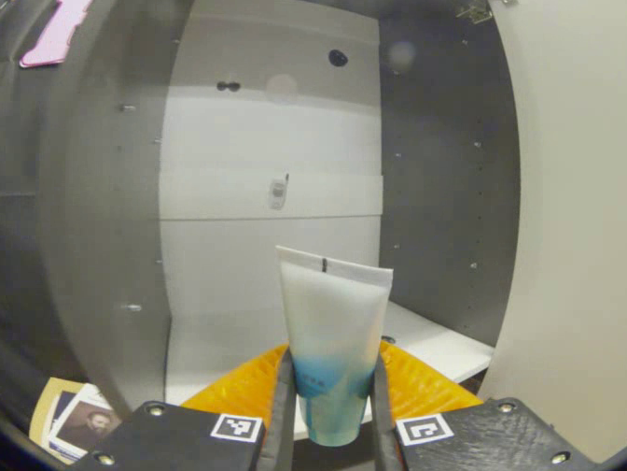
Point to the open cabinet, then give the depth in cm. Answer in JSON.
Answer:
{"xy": [269, 170], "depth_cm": 41.8}

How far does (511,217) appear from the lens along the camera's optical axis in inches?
10.52

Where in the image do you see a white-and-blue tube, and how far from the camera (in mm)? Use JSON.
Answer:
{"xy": [332, 329], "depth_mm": 103}

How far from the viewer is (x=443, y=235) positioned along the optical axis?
1.209 ft

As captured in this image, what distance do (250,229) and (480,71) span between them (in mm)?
391

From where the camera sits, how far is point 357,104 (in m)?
0.46

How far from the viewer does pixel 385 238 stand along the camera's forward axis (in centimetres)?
48.8

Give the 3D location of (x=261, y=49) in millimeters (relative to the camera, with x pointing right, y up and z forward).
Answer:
(-90, 334, 385)

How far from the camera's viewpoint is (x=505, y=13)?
189 millimetres

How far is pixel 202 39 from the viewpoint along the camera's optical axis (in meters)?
0.35

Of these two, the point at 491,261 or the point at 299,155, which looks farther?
the point at 299,155

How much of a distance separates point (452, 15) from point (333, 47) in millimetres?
227

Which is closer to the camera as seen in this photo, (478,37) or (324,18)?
(478,37)

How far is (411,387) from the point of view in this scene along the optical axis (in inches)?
3.73

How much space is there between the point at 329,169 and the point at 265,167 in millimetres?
103

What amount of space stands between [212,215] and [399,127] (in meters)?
0.33

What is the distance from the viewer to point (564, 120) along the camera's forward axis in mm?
179

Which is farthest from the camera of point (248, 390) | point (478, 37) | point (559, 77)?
point (478, 37)

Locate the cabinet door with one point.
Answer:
[623, 189]

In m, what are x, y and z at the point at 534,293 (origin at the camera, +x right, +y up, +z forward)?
(0.217, -0.074, 0.233)
